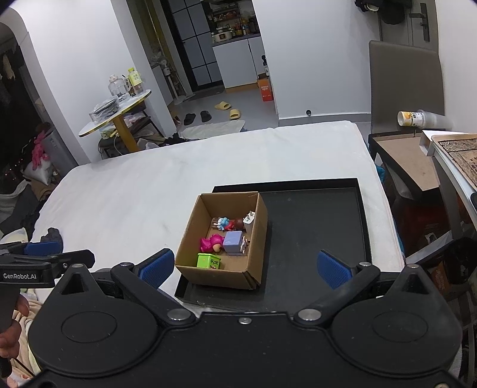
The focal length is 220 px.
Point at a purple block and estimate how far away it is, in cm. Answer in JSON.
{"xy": [233, 241], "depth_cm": 46.7}
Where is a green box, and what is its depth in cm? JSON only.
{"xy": [208, 260], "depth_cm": 43.7}
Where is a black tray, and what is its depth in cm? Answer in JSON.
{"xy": [312, 221], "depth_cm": 50.3}
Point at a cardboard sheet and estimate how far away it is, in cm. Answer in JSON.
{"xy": [402, 155], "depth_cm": 60.3}
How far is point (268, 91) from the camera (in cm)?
214.4
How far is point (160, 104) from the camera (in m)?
1.88
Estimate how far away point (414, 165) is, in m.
0.56
